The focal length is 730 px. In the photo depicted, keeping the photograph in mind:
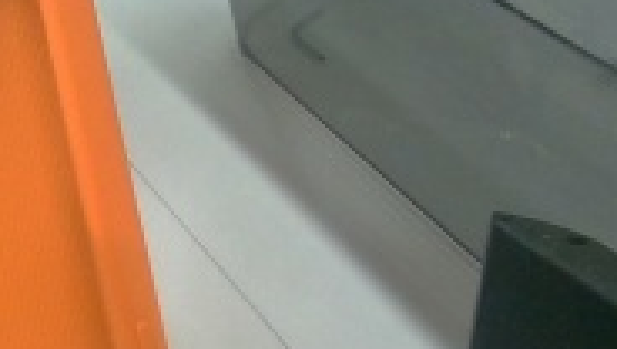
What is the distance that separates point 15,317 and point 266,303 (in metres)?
0.104

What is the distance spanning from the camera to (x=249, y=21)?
0.888 feet

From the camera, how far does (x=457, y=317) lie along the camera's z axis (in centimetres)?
22.6

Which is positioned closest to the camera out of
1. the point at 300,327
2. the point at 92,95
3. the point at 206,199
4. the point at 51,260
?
the point at 92,95

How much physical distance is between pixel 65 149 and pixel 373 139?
131mm

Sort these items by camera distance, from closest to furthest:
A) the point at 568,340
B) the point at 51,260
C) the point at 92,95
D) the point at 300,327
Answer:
the point at 568,340 → the point at 92,95 → the point at 51,260 → the point at 300,327

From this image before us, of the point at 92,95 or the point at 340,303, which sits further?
the point at 340,303

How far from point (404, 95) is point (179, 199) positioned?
3.53 inches

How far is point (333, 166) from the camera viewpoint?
261 millimetres

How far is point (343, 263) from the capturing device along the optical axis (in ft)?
0.783

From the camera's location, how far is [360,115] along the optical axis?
24.2 centimetres

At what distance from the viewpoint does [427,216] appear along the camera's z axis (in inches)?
9.70

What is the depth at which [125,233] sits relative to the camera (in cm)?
11.2

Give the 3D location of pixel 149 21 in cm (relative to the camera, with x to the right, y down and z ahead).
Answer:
(-6.8, -6.6, 31.1)

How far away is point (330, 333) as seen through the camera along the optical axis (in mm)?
225

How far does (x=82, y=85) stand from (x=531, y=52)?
0.295 ft

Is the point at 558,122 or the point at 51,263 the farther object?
the point at 558,122

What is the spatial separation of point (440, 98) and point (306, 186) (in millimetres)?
72

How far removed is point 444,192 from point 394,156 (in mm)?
22

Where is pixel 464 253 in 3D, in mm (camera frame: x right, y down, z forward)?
(46, 25, 238)

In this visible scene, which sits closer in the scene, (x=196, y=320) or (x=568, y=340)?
(x=568, y=340)

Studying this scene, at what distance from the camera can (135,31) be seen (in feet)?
1.012

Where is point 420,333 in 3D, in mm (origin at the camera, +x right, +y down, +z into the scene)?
(32, 47, 223)
